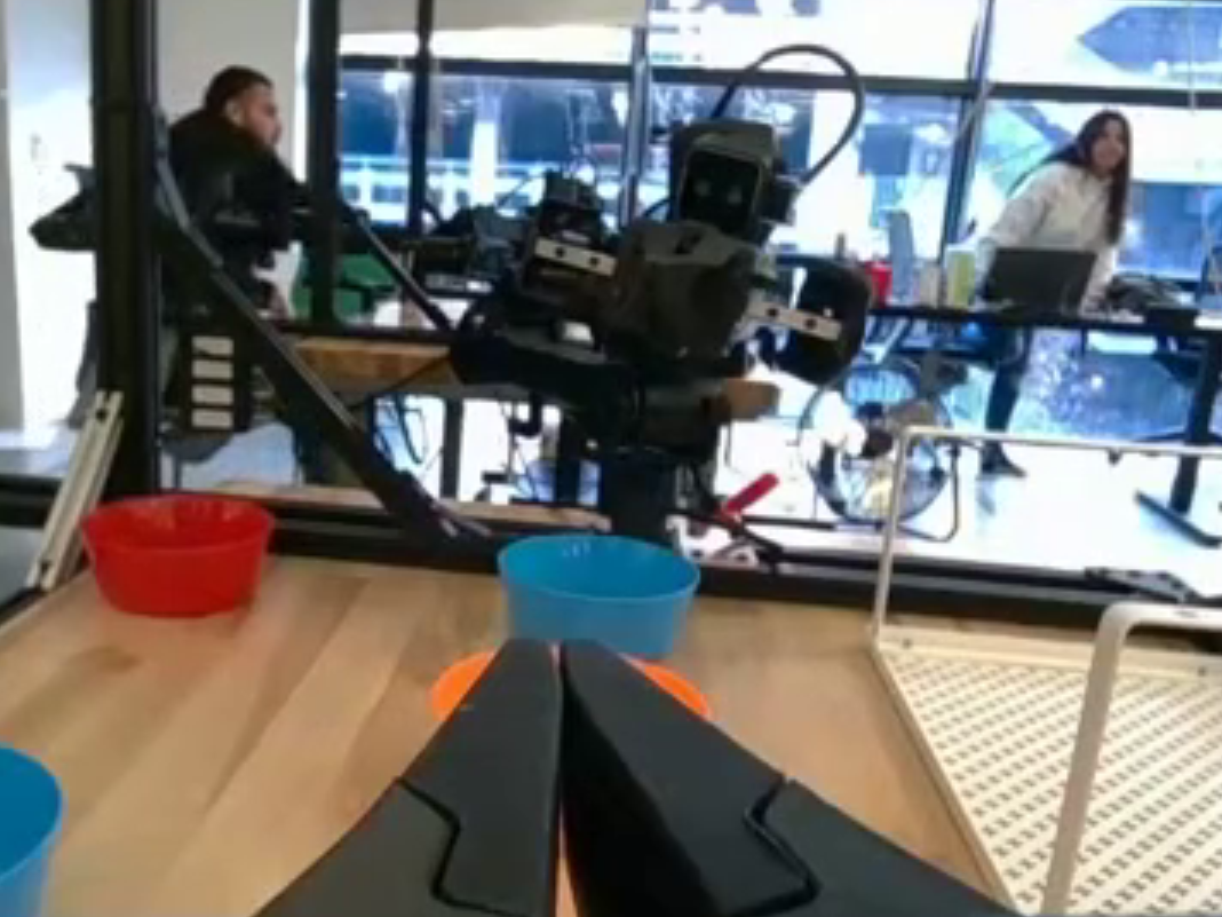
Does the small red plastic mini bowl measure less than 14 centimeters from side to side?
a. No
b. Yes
b
